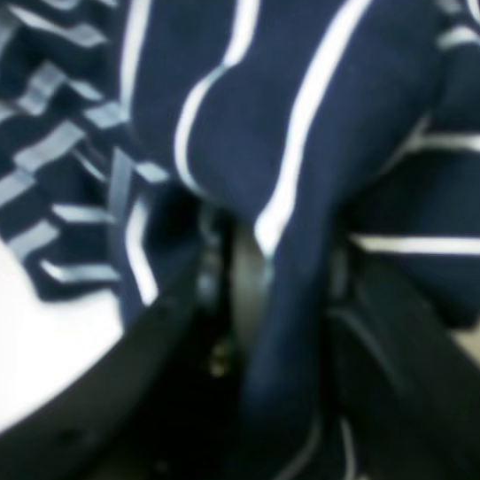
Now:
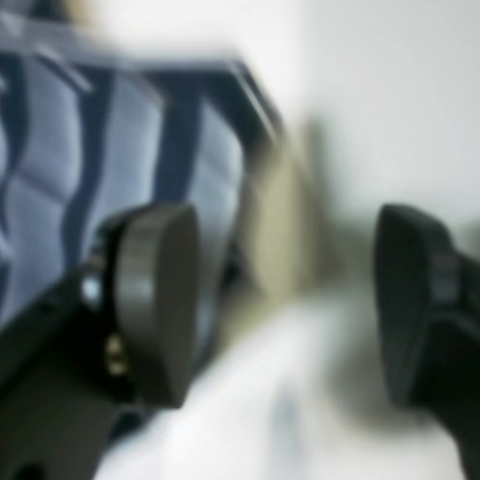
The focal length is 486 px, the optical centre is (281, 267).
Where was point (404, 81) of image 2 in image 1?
out of view
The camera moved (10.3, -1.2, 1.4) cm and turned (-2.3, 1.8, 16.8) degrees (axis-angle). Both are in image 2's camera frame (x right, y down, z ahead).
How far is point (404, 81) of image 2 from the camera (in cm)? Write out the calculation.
In image 1: out of view, so can't triangulate
Depth by eye ≈ 19.6 cm
